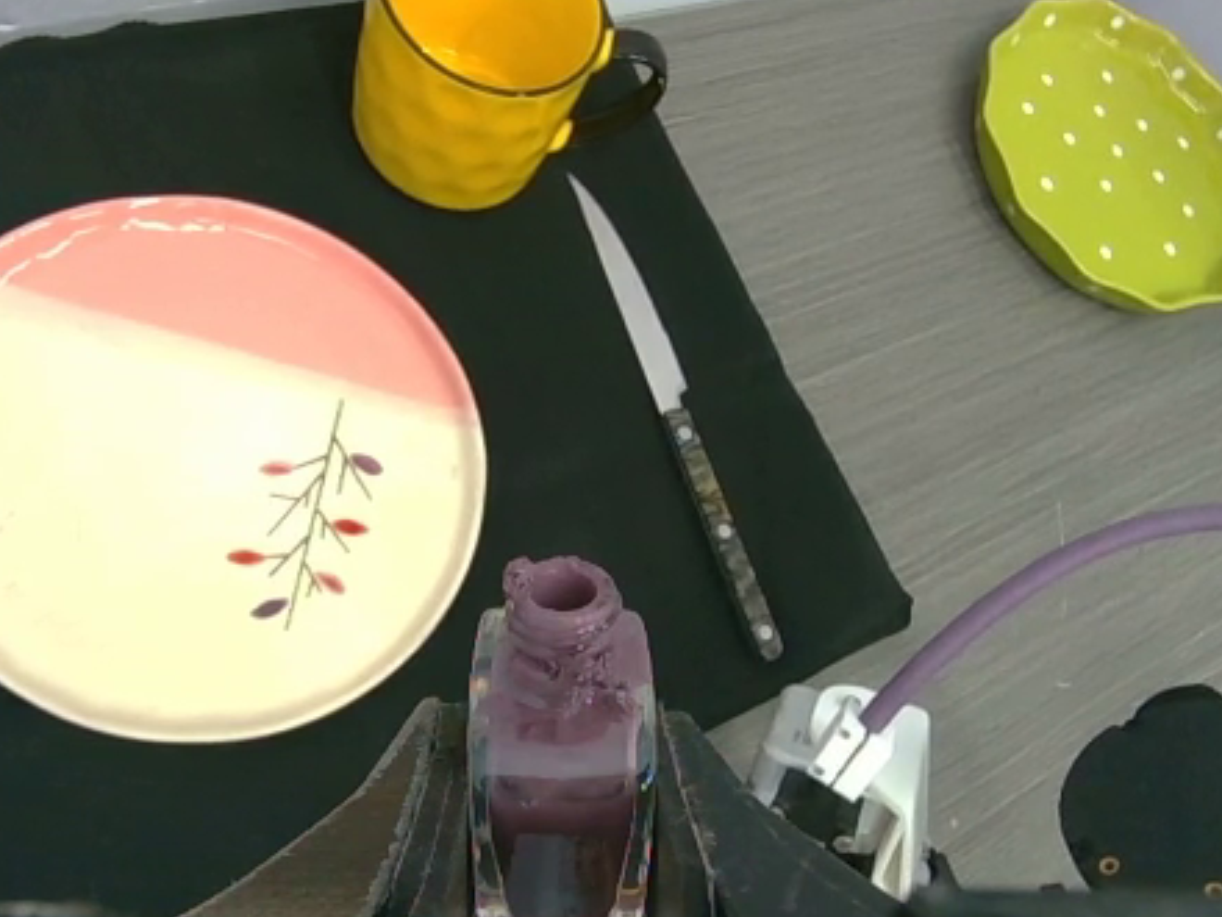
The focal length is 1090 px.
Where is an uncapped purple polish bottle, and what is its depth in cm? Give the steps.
Pixel: (567, 785)
Endpoints: (470, 761), (654, 761)
Span in pixels = 654 − 470 = 184 px
True span ≈ 1.9 cm
Distance = focal length × true span ÷ span in pixels = 1090 × 1.9 ÷ 184 = 11.3 cm
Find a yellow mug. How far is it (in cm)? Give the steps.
Pixel: (481, 54)
Endpoints: (356, 65), (606, 65)
Span in pixels = 606 − 356 = 250 px
True span ≈ 9.6 cm
Distance = focal length × true span ÷ span in pixels = 1090 × 9.6 ÷ 250 = 41.9 cm
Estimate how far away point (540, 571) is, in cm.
11.9
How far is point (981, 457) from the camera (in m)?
0.54
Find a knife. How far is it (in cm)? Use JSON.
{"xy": [679, 420], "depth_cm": 46.9}
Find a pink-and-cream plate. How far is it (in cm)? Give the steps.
Pixel: (179, 462)
Endpoints: (179, 195), (179, 743)
Span in pixels = 743 − 195 = 548 px
True span ≈ 20.9 cm
Distance = focal length × true span ÷ span in pixels = 1090 × 20.9 ÷ 548 = 41.6 cm
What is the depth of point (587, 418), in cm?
46.1
